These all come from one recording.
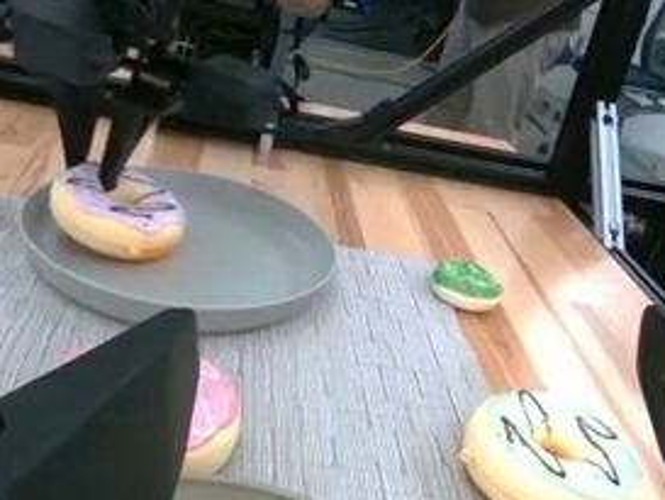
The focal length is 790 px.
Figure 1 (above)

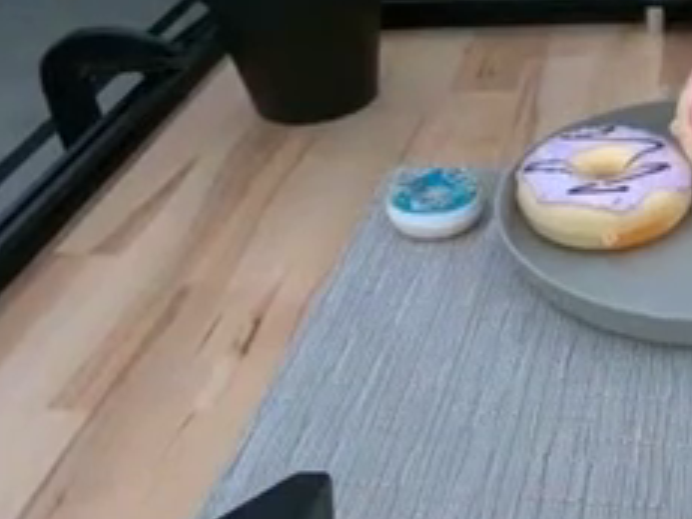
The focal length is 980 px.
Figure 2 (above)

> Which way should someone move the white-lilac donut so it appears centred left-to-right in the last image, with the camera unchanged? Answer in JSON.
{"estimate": "left"}
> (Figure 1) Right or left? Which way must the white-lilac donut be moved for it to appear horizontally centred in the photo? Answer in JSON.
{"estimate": "right"}
